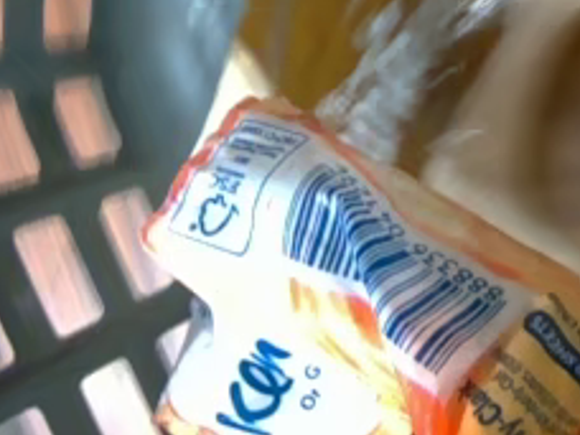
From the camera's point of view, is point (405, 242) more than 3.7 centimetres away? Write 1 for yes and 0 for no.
1
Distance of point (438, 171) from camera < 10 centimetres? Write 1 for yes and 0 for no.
0
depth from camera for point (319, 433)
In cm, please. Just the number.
10.4
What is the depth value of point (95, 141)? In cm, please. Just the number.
21.1
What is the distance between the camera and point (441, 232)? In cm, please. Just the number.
8.7
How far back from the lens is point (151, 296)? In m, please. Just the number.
0.212
